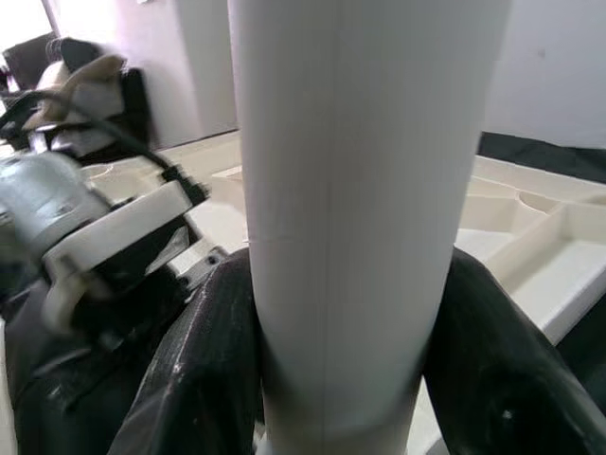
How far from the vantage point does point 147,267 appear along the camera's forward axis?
0.487 feet

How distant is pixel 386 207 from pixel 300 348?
2.7 cm

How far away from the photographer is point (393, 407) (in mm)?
70

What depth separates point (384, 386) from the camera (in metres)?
0.066

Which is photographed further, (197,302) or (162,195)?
(162,195)

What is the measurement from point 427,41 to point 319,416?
6.3 centimetres

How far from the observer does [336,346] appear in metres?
0.061

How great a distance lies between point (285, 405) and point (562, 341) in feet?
0.857

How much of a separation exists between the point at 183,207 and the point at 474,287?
0.126 metres

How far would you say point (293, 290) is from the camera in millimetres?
59

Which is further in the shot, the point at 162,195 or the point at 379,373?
the point at 162,195

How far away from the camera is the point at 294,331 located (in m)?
0.062

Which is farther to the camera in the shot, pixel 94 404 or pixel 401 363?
pixel 94 404

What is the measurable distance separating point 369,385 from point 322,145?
0.041m

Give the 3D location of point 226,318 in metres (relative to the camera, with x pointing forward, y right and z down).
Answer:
(0.062, -0.013, 0.016)

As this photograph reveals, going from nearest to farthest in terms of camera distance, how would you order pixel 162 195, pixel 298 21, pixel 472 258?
pixel 298 21 < pixel 472 258 < pixel 162 195

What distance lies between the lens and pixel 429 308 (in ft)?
0.207

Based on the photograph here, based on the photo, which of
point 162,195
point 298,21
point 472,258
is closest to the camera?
point 298,21

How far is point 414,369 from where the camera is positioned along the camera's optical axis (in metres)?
0.068

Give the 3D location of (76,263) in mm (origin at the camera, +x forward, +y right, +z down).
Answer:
(138, -84, 15)

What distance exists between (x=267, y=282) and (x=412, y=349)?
27 mm

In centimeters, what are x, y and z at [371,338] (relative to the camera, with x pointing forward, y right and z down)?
(6.0, 1.1, 1.9)

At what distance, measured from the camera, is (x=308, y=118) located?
53 mm
